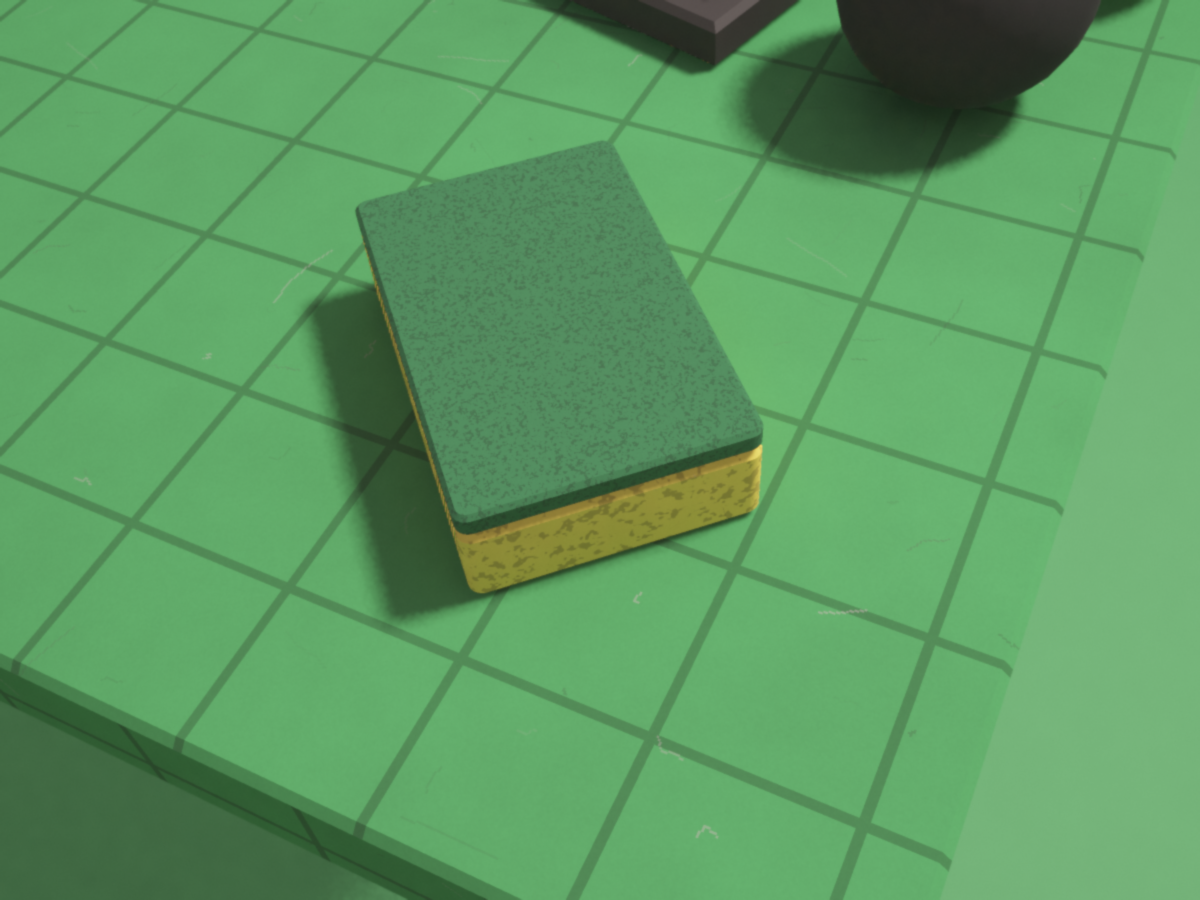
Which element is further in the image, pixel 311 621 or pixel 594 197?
pixel 594 197

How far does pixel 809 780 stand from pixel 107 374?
187mm

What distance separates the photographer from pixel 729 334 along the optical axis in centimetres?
30.0

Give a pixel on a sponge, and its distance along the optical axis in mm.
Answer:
[558,365], 259 mm

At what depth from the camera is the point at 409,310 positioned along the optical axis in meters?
0.272

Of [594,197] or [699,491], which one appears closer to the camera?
[699,491]

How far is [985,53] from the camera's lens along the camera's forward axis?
30.7cm

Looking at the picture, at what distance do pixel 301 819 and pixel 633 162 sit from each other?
188 mm

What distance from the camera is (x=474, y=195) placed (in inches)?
11.55

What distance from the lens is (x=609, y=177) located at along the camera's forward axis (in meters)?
0.295

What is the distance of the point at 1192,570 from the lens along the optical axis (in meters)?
1.305

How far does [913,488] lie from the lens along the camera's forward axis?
269 mm

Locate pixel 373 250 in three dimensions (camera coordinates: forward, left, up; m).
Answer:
(0.284, 0.050, 0.044)

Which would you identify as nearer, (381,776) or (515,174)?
(381,776)

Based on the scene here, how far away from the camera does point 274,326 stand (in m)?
0.310

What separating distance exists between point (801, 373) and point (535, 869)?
126 mm

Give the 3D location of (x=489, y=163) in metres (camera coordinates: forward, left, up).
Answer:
(0.343, 0.030, 0.076)

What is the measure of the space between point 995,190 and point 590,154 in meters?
0.105
